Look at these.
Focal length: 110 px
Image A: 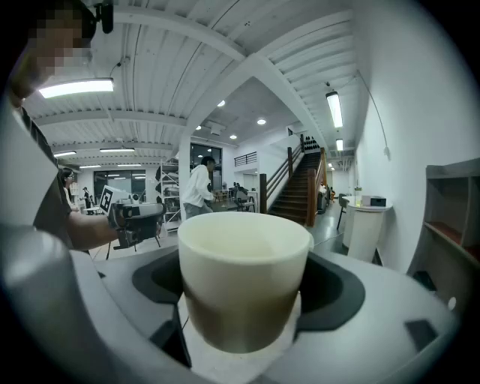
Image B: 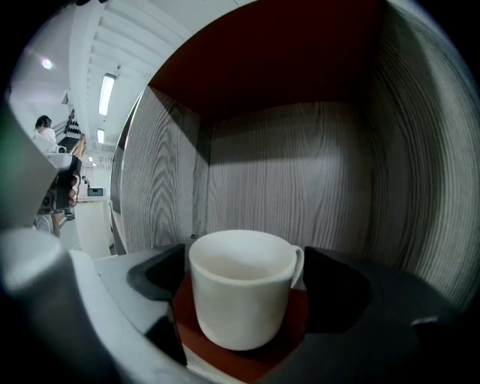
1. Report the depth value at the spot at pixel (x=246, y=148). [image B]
Approx. 0.17 metres
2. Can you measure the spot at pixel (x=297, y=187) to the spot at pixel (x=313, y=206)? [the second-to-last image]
Approx. 1.72 metres
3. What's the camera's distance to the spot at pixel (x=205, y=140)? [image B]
Approx. 0.19 metres
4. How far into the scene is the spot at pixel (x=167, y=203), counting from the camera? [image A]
Approx. 2.87 metres
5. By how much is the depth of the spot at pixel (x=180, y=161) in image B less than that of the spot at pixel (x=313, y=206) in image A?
2.06 metres
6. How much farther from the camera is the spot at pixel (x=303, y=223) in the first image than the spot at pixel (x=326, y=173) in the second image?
2.29 metres
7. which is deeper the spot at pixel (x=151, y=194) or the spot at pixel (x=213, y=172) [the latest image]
The spot at pixel (x=213, y=172)
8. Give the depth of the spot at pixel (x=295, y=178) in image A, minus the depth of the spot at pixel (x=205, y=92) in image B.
4.19 metres
